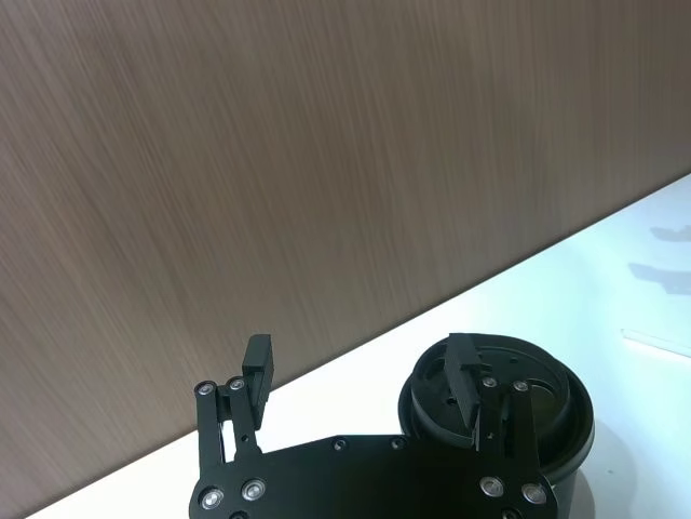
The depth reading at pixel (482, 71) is 39.8 centimeters.
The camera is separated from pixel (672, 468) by 24.7 centimeters.
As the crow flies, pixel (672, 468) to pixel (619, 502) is 4.0 centimeters.
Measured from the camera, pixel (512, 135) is 43.7 centimeters away.
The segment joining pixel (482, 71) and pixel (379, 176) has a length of 14.2 centimeters.
